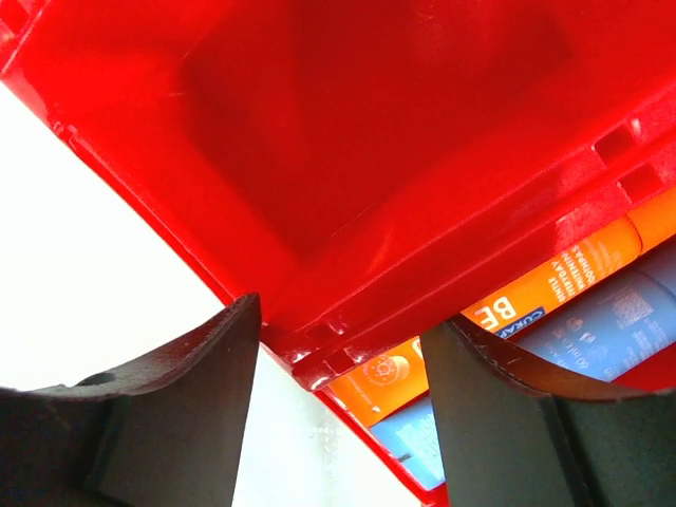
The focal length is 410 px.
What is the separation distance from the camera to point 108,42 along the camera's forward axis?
132 mm

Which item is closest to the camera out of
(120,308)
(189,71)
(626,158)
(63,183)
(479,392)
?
(479,392)

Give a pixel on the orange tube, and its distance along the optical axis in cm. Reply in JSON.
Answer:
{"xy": [528, 306], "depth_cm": 15.8}

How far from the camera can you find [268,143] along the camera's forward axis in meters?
0.178

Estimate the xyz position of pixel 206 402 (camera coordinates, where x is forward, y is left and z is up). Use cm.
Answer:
(8.2, 2.7, -2.9)

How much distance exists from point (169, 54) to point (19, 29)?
58mm

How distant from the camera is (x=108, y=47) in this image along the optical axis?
133mm

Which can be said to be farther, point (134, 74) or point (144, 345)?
point (144, 345)

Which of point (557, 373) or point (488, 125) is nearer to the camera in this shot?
point (557, 373)

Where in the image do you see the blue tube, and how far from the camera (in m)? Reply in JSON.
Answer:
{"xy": [602, 327], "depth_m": 0.164}

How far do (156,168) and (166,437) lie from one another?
106 mm

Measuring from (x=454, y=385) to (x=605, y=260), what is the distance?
0.319 feet

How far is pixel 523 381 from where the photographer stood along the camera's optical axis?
73 millimetres

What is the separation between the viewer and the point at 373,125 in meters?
0.170

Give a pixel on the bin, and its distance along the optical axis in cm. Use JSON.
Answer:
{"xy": [349, 127], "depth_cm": 17.1}

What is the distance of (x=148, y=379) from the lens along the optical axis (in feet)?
0.246

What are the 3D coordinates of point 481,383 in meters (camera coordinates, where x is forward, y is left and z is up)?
(0.074, -0.025, -0.023)

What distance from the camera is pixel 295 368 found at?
0.128m

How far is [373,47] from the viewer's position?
0.518ft

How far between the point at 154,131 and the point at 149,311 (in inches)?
4.72
